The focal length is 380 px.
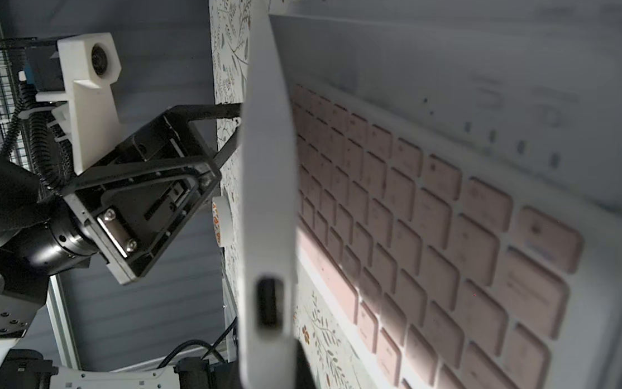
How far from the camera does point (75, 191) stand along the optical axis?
0.189m

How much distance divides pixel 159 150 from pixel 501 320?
24.3 cm

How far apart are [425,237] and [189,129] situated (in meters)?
0.223

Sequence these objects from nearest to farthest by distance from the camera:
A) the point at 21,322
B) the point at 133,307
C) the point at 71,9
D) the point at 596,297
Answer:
the point at 596,297, the point at 21,322, the point at 71,9, the point at 133,307

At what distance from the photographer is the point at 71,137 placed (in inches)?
8.98

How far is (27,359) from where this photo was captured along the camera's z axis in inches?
18.73

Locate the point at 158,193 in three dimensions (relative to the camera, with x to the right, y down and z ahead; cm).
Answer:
(-8.6, -0.1, 20.6)

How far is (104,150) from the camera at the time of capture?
247 mm

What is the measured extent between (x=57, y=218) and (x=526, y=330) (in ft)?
0.908

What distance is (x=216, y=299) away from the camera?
0.976 m

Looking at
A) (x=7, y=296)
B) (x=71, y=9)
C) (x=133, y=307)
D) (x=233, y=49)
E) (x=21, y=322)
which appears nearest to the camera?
(x=7, y=296)

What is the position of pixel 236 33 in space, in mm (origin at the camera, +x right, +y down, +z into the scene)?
(-97, -194, 457)

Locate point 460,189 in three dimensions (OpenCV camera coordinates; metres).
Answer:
(0.043, -0.002, 0.114)

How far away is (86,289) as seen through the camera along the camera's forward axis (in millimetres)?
821

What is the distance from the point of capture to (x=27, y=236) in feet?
0.859

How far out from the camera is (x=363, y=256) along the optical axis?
17.8 centimetres

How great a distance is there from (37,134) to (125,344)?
822 millimetres

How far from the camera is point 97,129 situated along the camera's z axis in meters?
0.240

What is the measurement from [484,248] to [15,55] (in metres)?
0.744

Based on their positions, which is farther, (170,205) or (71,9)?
(71,9)

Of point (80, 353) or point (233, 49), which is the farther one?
point (80, 353)

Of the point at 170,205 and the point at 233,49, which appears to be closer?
the point at 170,205

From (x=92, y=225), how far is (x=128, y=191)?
0.025 m
